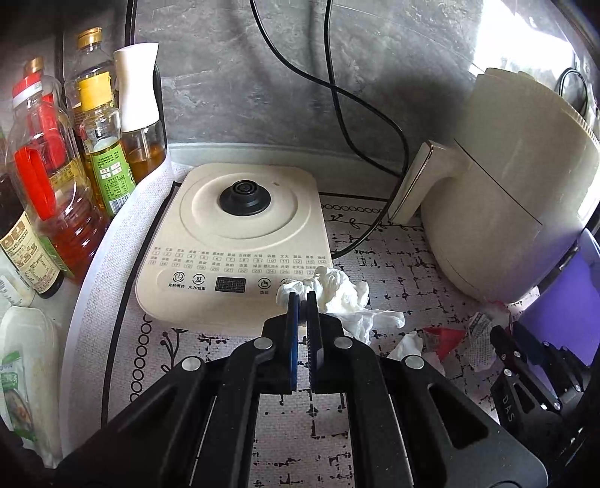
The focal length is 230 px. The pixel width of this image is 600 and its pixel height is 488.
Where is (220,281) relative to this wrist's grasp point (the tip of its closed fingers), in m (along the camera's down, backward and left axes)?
(-0.002, -0.044, 0.062)

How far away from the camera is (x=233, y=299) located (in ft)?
0.542

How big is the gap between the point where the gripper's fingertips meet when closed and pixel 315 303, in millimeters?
18

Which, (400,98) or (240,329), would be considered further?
(400,98)

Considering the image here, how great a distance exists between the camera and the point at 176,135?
270 mm

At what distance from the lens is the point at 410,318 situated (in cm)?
20.3

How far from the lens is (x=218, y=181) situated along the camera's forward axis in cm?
26.5

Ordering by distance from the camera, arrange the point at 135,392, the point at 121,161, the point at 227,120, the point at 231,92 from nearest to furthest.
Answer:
the point at 135,392
the point at 121,161
the point at 231,92
the point at 227,120

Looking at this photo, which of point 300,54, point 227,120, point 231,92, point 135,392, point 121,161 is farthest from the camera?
point 227,120

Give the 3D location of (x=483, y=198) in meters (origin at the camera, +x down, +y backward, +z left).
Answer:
(-0.043, -0.174, -0.185)

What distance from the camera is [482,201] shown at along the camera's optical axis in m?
0.177

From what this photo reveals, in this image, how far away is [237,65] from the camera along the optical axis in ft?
0.699

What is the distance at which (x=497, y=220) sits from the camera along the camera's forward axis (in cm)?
16.3

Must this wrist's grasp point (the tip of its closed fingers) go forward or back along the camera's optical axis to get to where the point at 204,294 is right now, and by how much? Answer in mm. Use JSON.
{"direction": "forward", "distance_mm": 32}

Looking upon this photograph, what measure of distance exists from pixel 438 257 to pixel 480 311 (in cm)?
9.4

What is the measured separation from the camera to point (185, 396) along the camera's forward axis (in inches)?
2.03

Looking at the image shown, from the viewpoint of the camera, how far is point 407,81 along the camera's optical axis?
0.755ft

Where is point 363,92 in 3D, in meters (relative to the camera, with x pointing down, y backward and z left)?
(-0.192, -0.246, -0.082)

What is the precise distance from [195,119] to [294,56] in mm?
153

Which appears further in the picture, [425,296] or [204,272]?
[425,296]

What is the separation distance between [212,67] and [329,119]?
0.553ft

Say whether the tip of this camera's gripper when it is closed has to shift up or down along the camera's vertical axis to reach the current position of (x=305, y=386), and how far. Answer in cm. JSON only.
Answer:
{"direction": "down", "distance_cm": 7.6}

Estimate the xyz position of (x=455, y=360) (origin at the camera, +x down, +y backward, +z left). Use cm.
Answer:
(12.1, -16.9, -15.7)

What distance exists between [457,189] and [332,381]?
246 mm

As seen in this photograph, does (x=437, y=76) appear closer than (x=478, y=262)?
No

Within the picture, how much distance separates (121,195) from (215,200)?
0.112 metres

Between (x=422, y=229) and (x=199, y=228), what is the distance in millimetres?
291
